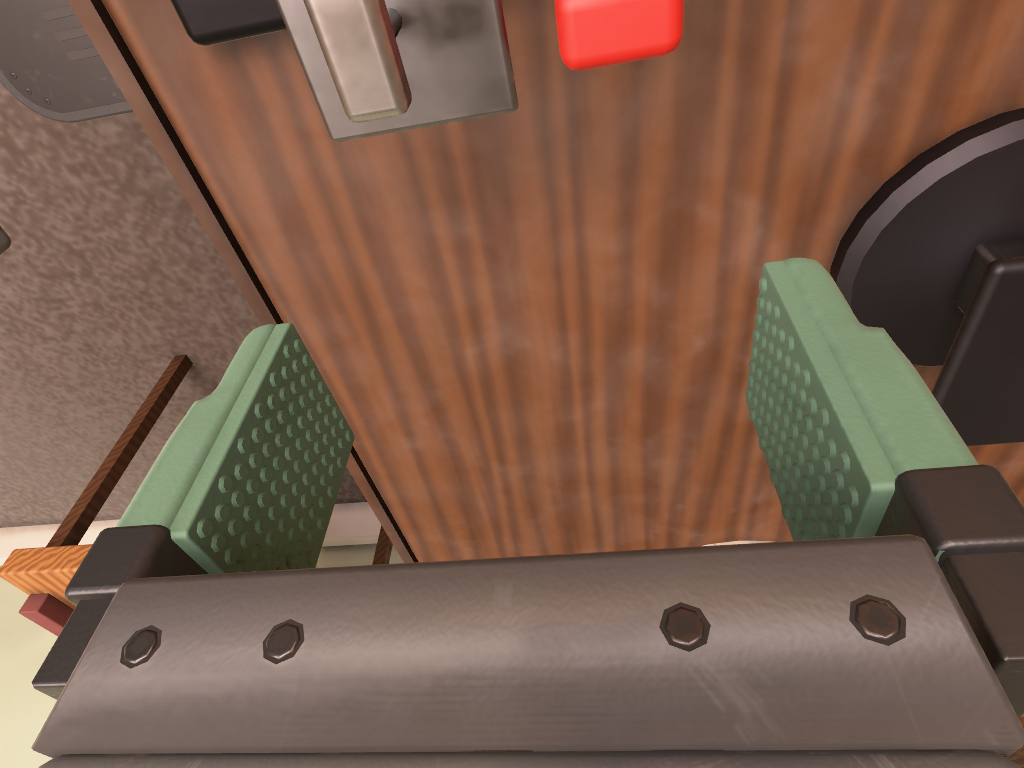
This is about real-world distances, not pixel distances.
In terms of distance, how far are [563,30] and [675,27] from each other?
0.028 meters

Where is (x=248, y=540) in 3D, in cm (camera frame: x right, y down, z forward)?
(-4.6, 2.7, 10.2)

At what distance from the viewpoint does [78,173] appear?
1.109 metres

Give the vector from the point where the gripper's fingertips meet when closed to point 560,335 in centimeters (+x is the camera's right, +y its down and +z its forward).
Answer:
(2.6, -2.5, 23.4)

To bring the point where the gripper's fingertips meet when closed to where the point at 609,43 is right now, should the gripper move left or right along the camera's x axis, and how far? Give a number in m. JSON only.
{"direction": "right", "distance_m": 0.021}

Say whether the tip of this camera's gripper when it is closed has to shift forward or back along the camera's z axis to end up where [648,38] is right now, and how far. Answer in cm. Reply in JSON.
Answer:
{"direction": "forward", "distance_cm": 1.9}

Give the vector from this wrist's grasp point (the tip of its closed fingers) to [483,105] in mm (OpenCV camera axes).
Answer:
(-12, -78, 44)

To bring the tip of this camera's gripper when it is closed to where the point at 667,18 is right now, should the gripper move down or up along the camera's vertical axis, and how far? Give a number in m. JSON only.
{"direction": "up", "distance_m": 0.086}

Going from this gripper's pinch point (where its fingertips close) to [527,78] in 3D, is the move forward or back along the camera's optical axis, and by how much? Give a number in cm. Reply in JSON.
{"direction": "forward", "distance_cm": 13.2}

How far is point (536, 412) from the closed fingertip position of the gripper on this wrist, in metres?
0.285

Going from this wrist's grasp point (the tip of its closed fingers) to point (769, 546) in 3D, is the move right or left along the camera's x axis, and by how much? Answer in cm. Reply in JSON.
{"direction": "right", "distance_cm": 2.4}

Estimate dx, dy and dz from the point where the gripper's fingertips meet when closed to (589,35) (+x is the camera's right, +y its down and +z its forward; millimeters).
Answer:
(16, -84, 19)

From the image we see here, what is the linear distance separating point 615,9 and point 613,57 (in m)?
0.011

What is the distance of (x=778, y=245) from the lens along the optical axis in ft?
1.036

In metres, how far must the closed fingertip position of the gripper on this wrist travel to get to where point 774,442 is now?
0.053

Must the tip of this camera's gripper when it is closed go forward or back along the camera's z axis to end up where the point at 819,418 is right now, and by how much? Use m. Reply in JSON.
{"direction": "back", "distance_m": 0.043}

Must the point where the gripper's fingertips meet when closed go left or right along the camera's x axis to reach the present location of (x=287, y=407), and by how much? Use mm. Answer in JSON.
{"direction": "left", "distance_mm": 49}

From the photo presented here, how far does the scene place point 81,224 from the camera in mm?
1185

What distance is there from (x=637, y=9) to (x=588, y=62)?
0.016 metres

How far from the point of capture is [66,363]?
1.462 metres
